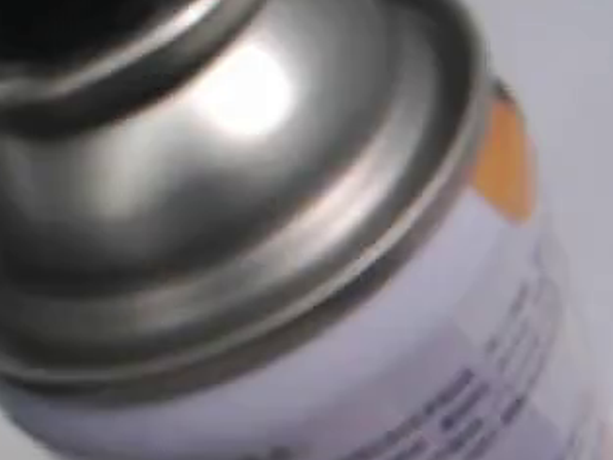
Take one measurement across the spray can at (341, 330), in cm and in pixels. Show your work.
Physical size ≈ 5.4 cm
Edge pixels: (15, 420), (561, 270)
Size in pixels = √((561 - 15)² + (420 - 270)²) = 566 px
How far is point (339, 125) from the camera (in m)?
0.077
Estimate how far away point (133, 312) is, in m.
0.076
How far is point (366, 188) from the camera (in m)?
0.076
